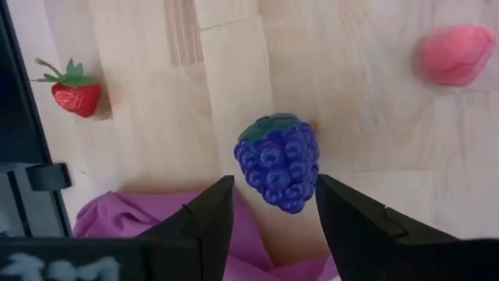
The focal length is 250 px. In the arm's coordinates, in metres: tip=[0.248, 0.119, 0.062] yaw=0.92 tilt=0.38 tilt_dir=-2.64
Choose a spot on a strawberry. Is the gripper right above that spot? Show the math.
Strawberry: pixel (76, 90)
Spot straight below the gripper: (287, 167)
Offset right in the image ≈ -0.169 m
Offset up in the image ≈ 0.039 m
Image right, in the arm's axes = (cos(yaw), sin(yaw)) = (cos(0.92), sin(0.92)) = (0.606, 0.796)
Image up, in the arm's axes = (-sin(yaw), cos(yaw)) = (-0.796, 0.606)
Move = offset right × image right + offset up × image up = -0.169 × (0.606, 0.796) + 0.039 × (-0.796, 0.606) = (-0.133, -0.111) m
New position = tip + move = (0.248, 0.119) + (-0.133, -0.111) = (0.115, 0.008) m
Length of the move = √((-0.133)² + (-0.111)²) = 0.173 m
Lined up (within 0.02 m)? 0.173 ≥ 0.02, so no
